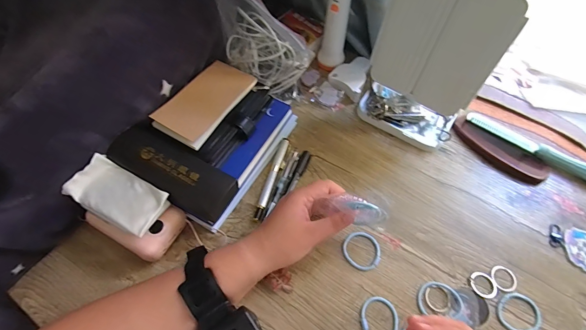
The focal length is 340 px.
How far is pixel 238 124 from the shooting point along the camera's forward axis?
459 mm

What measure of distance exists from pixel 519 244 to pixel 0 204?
23.58 inches

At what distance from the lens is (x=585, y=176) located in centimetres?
49.0

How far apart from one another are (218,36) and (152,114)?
151 mm

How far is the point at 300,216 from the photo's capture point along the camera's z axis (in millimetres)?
381

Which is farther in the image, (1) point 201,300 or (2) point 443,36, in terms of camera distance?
(2) point 443,36

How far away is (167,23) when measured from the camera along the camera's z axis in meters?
0.407

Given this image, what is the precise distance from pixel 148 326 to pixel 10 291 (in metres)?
0.202

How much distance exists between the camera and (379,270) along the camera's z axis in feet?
1.394

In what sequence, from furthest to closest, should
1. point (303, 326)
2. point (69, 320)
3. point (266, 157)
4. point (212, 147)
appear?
point (266, 157) > point (212, 147) > point (303, 326) > point (69, 320)

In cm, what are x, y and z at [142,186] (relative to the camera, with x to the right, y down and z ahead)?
(-17.8, 2.5, 40.5)

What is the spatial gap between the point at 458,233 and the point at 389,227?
92 millimetres

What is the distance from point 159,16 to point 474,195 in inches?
18.73

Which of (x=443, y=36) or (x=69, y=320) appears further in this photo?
(x=443, y=36)

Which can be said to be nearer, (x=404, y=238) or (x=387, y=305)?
(x=387, y=305)

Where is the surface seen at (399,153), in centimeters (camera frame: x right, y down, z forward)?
(16.2, -1.8, 51.4)

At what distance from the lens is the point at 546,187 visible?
19.25 inches

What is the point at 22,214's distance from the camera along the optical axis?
0.362 metres

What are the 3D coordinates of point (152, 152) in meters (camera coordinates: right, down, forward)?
(-0.169, -0.015, 0.414)

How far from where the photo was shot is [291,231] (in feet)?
1.226

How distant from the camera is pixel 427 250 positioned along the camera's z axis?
43.9cm

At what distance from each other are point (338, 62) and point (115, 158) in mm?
380

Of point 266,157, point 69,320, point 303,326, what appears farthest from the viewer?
point 266,157
